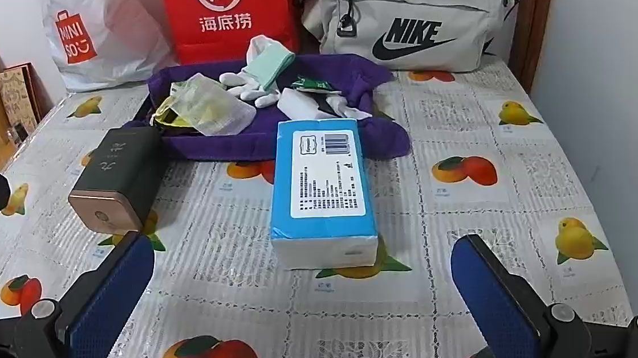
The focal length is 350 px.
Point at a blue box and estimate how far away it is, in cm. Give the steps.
Position in the image: (322, 221)
Opposite edges: (272, 196), (368, 192)
Apparent span = √((368 − 272)² + (196 − 192)²) = 96 px
Actual span ≈ 8.6 cm
Depth = focal length × actual span ÷ apparent span = 350 × 8.6 ÷ 96 = 31.4 cm
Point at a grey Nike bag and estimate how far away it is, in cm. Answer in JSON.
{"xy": [398, 15], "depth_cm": 52.9}
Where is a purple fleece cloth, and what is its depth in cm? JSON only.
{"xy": [221, 149], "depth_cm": 41.8}
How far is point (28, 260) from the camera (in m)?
0.310
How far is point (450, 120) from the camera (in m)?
0.473
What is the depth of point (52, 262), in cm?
31.1
